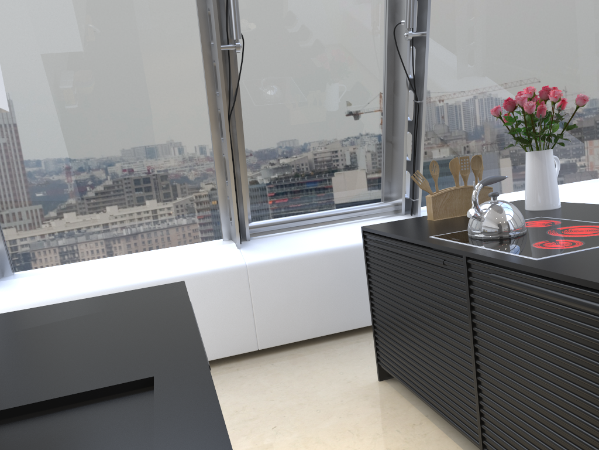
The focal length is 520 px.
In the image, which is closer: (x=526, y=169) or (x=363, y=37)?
(x=526, y=169)

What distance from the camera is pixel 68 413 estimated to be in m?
0.96

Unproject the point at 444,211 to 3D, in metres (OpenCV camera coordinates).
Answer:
(0.73, -0.07, 2.63)

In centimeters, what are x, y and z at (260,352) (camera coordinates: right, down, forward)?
(-26, 86, 349)

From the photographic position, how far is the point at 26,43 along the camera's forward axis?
2985 millimetres

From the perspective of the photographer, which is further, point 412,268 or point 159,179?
point 159,179

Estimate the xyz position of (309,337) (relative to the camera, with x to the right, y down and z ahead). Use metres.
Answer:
(0.07, 0.75, 3.47)

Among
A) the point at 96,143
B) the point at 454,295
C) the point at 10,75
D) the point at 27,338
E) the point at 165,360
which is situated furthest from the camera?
the point at 96,143

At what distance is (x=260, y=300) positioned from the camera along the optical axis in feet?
11.0

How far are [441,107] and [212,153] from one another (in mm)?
1748

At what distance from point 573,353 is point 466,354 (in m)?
0.56

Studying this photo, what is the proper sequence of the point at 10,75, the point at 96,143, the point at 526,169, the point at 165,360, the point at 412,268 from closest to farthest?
the point at 165,360 < the point at 412,268 < the point at 526,169 < the point at 10,75 < the point at 96,143

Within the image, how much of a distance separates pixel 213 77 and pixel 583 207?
7.40 ft

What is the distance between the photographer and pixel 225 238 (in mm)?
3756

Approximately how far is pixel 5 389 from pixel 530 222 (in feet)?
6.48

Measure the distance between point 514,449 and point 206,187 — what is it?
8.30 ft

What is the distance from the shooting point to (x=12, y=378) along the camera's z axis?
113cm

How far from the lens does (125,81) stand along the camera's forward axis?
321cm

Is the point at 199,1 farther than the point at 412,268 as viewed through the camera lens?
Yes

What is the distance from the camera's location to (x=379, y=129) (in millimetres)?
3828

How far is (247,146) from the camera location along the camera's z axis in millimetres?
3585

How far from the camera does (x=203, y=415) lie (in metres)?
0.84

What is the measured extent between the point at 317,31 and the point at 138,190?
1589mm
